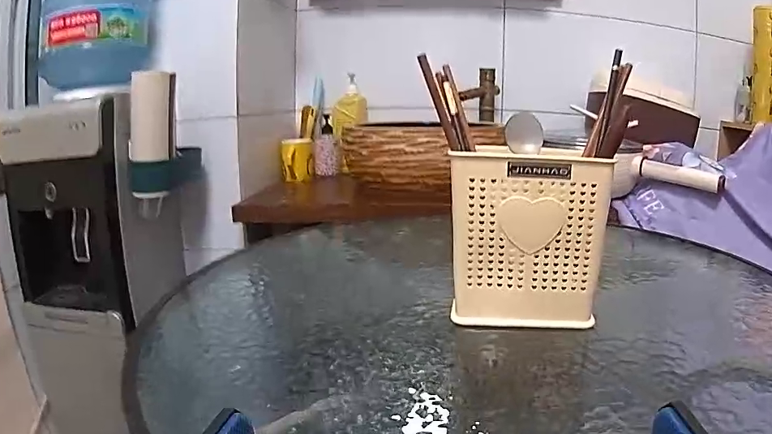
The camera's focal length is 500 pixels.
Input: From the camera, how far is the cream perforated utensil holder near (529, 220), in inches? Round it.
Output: Approximately 16 in.
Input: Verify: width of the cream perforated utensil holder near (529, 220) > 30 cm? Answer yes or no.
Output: No.
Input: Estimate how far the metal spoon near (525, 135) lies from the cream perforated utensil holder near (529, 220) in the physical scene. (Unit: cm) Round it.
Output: Approximately 8 cm.
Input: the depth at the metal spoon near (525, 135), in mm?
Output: Approximately 429 mm.
